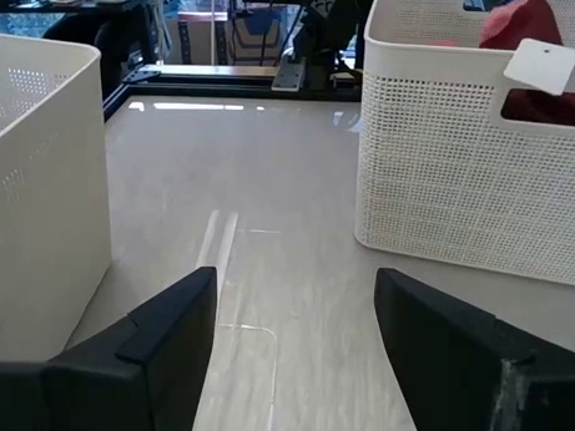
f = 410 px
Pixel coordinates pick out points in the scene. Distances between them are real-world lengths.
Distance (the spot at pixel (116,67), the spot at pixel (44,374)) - 2.882 meters
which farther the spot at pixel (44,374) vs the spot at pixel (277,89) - The spot at pixel (277,89)
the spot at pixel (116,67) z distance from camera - 2.523 meters
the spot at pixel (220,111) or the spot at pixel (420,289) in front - The spot at pixel (420,289)
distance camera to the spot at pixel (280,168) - 0.593 meters
